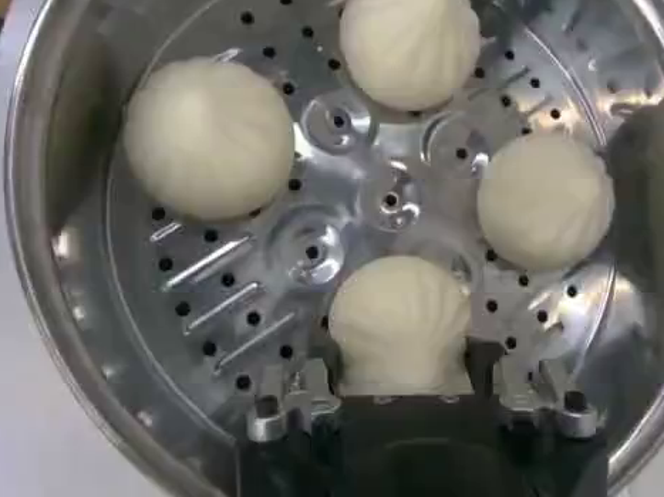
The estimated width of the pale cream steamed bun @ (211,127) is 0.072 meters.
